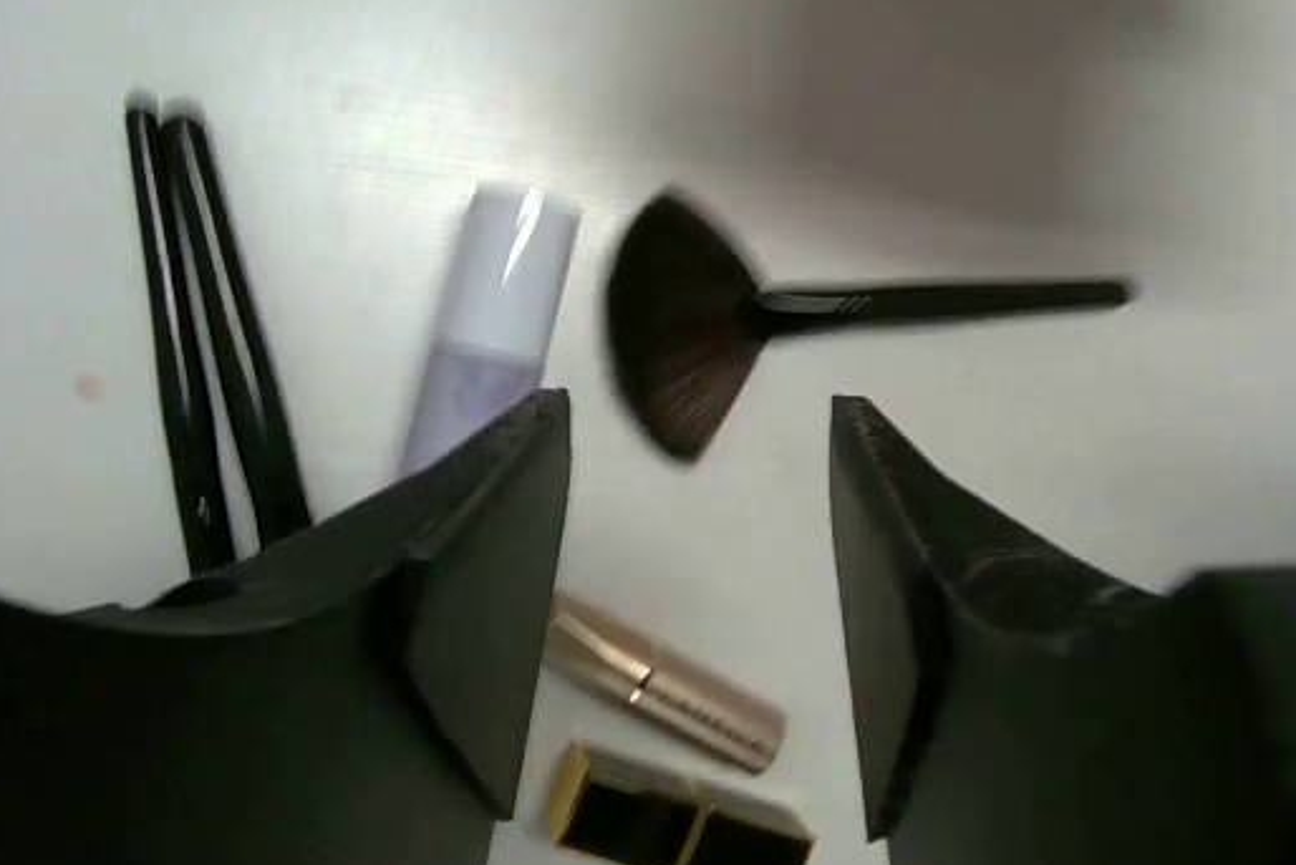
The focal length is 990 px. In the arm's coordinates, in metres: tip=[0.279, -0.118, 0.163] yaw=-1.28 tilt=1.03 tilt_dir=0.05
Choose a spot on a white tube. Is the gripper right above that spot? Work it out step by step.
White tube: at (492, 324)
Where the gripper would land: (536, 408)
Offset right in the image ≈ -0.016 m
Offset up in the image ≈ 0.023 m
Image right, in the arm's axes = (cos(yaw), sin(yaw)) = (cos(-1.28), sin(-1.28)) = (0.287, -0.958)
Image up, in the arm's axes = (-sin(yaw), cos(yaw)) = (0.958, 0.287)
Move = offset right × image right + offset up × image up = -0.016 × (0.287, -0.958) + 0.023 × (0.958, 0.287) = (0.017, 0.022) m
Goal = tip + move = (0.279, -0.118) + (0.017, 0.022) = (0.296, -0.096) m
Length of the move = √(0.017² + 0.022²) = 0.028 m
Lined up (within 0.02 m)? 0.028 ≥ 0.02, so no
